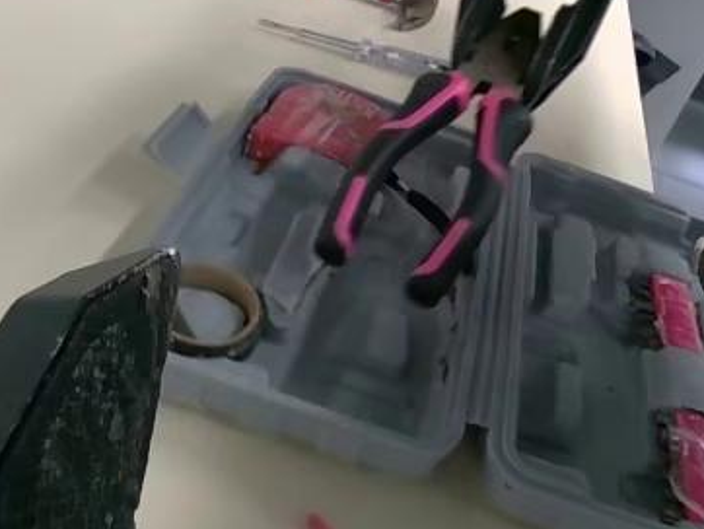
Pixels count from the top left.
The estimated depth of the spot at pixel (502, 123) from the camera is two hundred eighty-nine millimetres.
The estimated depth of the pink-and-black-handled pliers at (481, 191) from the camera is two hundred seventy-one millimetres.
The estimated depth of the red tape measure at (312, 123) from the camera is three hundred thirty-nine millimetres.
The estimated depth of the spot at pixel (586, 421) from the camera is two hundred fifty-eight millimetres.
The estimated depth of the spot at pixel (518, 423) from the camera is two hundred fifty millimetres.
